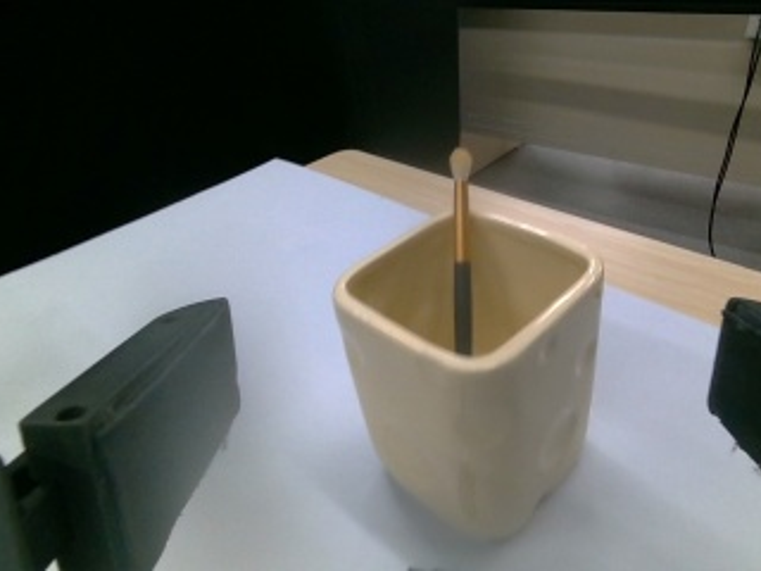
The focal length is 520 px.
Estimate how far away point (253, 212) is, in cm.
50.7
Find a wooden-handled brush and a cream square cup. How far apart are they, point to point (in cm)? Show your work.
Wooden-handled brush: at (460, 160), depth ≈ 22.4 cm
Cream square cup: at (474, 417), depth ≈ 16.7 cm
Gap in the image plane ≈ 9.7 cm
Depth gap = 22.4 - 16.7 = 5.7 cm
Total distance = √(gap in the image plane² + depth gap²) = √(9.7² + 5.7²) = 11.3 cm
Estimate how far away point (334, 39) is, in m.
0.97
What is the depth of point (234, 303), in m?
0.39
